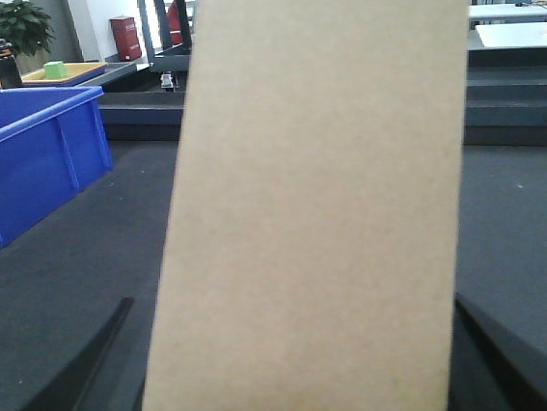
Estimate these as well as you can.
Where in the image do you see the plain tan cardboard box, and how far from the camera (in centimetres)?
(314, 222), 8.3cm
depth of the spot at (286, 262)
Roughly 8.4cm
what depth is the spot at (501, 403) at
Roughly 8.3cm
